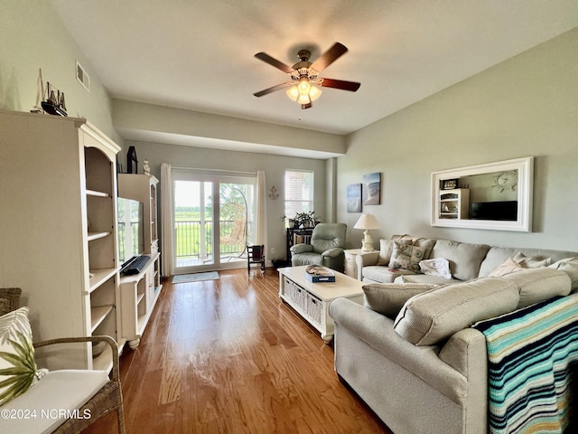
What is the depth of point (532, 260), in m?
2.151
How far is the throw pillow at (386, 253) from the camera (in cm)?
354.3
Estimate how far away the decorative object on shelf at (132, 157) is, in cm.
334.8
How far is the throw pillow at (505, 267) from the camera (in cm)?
214.4
